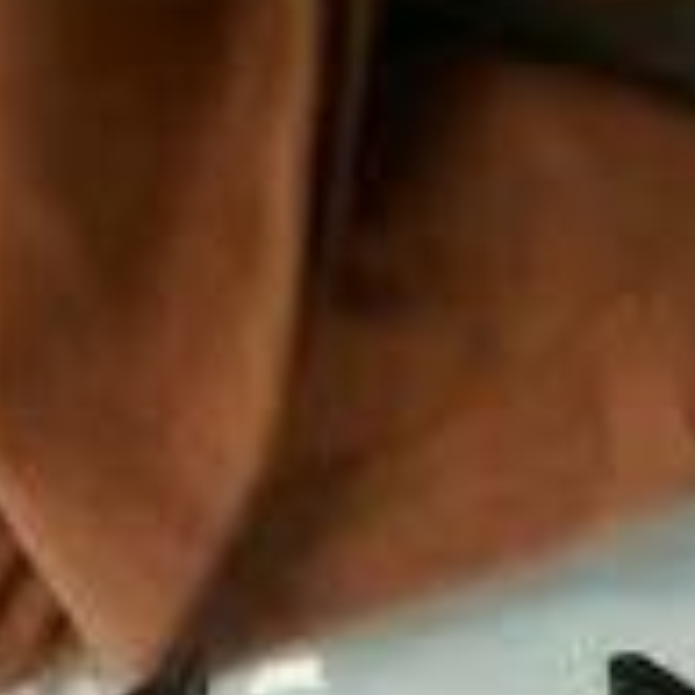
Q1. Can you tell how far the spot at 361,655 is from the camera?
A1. 0.255 metres

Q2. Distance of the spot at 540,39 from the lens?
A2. 0.200 metres

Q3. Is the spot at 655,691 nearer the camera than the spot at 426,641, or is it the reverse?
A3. the spot at 655,691

